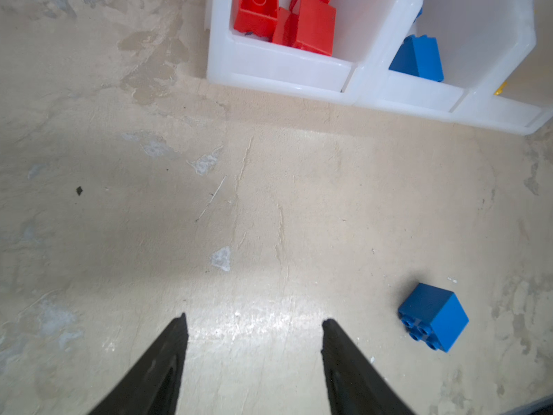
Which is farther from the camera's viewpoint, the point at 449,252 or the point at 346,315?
the point at 449,252

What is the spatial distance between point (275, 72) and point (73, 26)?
0.472ft

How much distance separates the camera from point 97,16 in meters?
0.152

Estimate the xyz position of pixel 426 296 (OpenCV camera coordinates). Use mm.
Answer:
(141, 79, 237)

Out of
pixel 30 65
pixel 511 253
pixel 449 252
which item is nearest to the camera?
pixel 30 65

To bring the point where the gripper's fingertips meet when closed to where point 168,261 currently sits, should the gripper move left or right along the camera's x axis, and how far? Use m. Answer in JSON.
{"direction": "left", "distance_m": 0.069}

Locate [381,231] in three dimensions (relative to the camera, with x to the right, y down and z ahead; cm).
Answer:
(10.1, 2.2, 23.9)

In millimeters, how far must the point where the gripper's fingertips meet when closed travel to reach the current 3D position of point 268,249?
100

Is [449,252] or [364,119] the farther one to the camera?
[449,252]

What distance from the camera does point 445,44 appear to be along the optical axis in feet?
0.789

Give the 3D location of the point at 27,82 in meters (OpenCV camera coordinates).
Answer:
(-0.162, -0.076, 0.135)

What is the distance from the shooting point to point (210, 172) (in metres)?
0.178

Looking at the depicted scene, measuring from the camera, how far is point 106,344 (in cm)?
14.7

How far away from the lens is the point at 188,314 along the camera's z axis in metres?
0.168

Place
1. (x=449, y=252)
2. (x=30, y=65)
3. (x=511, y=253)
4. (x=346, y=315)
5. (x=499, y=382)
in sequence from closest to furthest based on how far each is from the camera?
(x=30, y=65), (x=346, y=315), (x=449, y=252), (x=499, y=382), (x=511, y=253)

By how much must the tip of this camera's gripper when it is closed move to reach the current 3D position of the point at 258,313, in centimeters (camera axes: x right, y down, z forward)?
(-0.6, 3.1, 9.3)

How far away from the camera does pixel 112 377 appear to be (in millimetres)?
148

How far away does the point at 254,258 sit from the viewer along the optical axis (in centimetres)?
18.9

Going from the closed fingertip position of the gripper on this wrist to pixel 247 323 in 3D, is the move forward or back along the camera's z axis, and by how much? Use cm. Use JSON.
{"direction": "forward", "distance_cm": 8.9}

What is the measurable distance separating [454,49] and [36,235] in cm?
36.9

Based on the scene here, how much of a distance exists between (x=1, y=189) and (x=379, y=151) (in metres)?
0.298

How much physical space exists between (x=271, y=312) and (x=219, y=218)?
8.3cm

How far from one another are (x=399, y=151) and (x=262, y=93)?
0.155 m

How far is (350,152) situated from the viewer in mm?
229

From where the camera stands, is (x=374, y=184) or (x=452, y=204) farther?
(x=452, y=204)

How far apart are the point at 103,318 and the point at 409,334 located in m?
0.268

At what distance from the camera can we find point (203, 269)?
173mm
